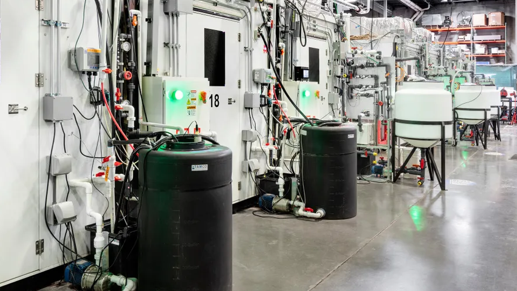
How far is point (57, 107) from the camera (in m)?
3.08
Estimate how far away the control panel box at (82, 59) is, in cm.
322.3
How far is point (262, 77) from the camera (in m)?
5.29
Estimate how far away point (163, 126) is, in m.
3.52
